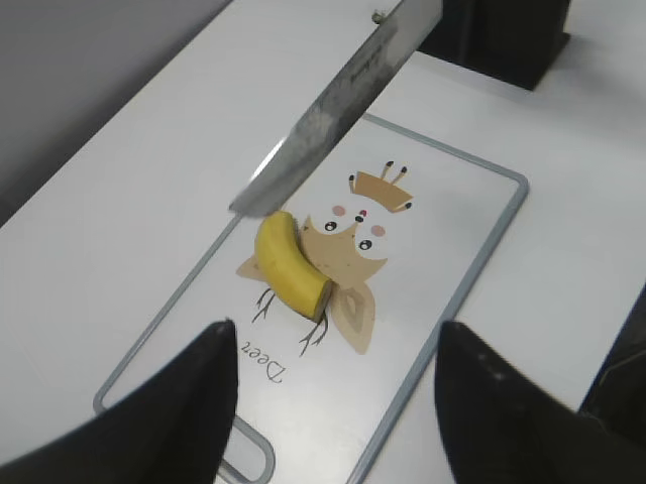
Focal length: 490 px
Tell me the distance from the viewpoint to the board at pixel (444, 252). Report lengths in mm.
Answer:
408 mm or so.
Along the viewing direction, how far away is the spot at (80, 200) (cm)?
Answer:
The spot at (80, 200) sits about 50.7 cm away.
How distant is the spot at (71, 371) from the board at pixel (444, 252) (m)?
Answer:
They're about 0.333 m apart.
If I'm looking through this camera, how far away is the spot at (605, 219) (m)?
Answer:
0.405 m from the camera.
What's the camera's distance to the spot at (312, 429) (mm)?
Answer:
Around 366 mm.
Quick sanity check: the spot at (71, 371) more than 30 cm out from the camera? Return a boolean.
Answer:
True
